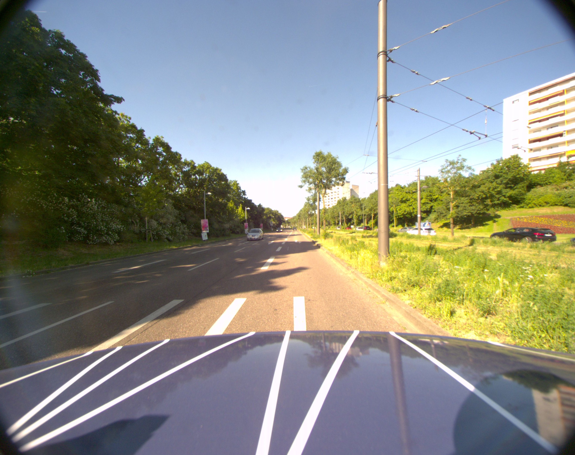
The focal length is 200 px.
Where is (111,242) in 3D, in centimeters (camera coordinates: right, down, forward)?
(-1316, 92, 1502)

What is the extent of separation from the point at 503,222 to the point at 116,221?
51847 mm

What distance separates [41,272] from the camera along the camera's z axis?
843 centimetres

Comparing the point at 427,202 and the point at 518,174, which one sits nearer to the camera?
the point at 518,174

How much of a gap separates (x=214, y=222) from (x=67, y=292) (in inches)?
1200

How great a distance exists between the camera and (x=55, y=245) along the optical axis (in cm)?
1166

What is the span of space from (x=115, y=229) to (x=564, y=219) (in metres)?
53.5

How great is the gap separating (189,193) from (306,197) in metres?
17.7

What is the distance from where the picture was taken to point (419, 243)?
15.3m

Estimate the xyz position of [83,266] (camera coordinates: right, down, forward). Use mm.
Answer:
(-9949, 1796, 9777)

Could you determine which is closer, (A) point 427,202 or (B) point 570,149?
(A) point 427,202

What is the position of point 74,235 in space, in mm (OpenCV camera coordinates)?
(-14160, 393, 13328)

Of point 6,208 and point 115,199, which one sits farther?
point 115,199

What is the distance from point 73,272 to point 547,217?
2066 inches

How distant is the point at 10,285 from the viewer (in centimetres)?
706

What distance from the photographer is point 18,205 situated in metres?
11.6

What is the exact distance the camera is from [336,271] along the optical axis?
7.49 meters

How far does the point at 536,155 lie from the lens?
190 ft

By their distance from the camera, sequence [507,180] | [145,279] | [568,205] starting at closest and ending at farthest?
[145,279] < [568,205] < [507,180]

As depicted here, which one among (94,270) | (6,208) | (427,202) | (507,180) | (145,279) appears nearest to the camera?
(145,279)

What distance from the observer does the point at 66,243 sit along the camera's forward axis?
43.2 feet

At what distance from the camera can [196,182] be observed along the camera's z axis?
90.5ft

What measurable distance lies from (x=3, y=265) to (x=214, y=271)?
9.92 metres
